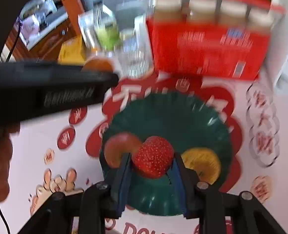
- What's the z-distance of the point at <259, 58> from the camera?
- 253 mm
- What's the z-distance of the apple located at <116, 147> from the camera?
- 229 mm
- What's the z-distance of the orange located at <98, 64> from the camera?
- 157 mm
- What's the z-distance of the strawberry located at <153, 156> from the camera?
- 110 mm
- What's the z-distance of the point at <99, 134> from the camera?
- 322 mm
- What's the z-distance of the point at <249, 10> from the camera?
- 194 mm
